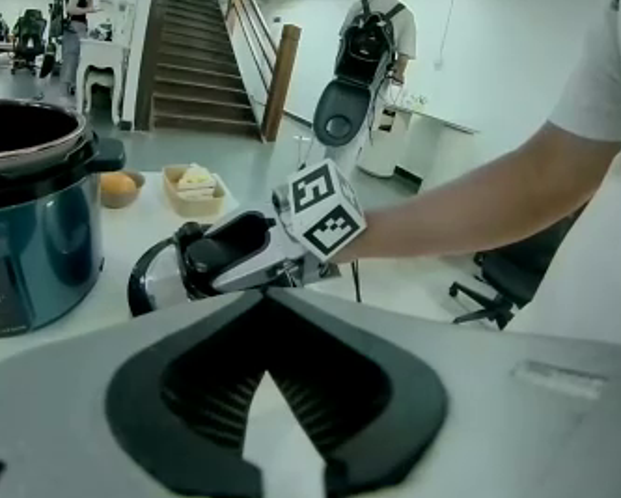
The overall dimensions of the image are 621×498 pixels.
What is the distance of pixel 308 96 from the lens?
12.795 feet

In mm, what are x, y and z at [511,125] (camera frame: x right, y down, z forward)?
(1859, -952, 2187)

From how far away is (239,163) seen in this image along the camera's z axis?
87.41 inches

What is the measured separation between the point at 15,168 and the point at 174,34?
3.89 m

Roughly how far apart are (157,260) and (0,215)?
8.91 inches

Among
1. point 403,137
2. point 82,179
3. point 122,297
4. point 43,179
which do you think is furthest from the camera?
point 403,137

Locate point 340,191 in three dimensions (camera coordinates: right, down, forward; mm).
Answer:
(32, -58, 292)

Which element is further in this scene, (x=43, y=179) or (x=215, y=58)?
(x=215, y=58)

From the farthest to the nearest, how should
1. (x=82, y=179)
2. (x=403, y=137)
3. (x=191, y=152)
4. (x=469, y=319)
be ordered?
(x=403, y=137), (x=191, y=152), (x=469, y=319), (x=82, y=179)

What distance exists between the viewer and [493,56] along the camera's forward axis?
6.809 ft

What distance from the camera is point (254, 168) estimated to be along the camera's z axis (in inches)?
86.88

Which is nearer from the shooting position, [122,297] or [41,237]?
[41,237]

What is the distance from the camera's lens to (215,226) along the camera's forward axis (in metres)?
0.38

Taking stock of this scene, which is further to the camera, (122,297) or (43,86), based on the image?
(43,86)

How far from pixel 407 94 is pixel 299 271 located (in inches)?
125.40

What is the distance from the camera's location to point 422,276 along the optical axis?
2.12 m

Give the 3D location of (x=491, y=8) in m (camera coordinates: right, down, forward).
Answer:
(1.876, -2.059, 1.883)

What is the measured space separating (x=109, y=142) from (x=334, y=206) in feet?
0.92

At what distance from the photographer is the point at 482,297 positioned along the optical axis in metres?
1.88

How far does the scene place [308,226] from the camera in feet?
0.98

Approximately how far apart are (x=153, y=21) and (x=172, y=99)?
3.045ft

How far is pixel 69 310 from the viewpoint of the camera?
0.891ft

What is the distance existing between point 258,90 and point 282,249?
3471mm
